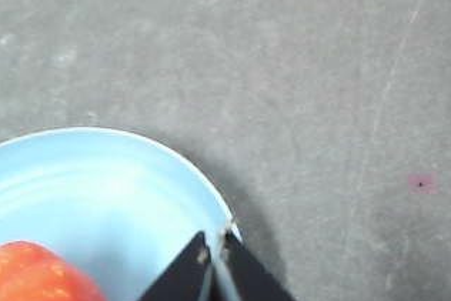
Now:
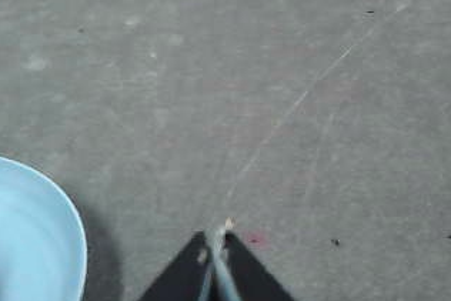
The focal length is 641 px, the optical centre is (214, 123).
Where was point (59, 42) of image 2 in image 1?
out of view
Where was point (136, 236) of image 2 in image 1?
[281, 194]
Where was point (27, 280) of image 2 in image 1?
hidden
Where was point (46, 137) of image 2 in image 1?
[149, 80]
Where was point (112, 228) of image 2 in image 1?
[252, 189]
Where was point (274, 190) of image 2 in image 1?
[429, 112]
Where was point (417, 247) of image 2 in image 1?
out of view
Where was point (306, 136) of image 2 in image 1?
out of view
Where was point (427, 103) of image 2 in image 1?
out of view
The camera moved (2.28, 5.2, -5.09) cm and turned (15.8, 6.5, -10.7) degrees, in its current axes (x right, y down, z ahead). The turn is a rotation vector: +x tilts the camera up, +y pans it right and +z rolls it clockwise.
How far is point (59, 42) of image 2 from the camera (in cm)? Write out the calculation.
In image 1: out of view, so can't triangulate
Depth by eye ≈ 48.8 cm
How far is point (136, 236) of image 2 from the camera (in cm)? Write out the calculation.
In image 1: (281, 194)
Lens distortion: small
Corrected for the turn = (281, 194) rotated by (-15.8, -6.5, 10.7) degrees = (178, 387)
Parallax in y = 387 - 236 = 151 px
Pixels from centre = 387 - 123 = 264 px
Depth = (focal length * move down - pixels from centre * move ahead) / parallax = (641 * 5.2 - 264 * (-5.09)) / 151 = (3333.2 - (-1343.76)) / 151 = 4676.96 / 151 = 31.0 cm
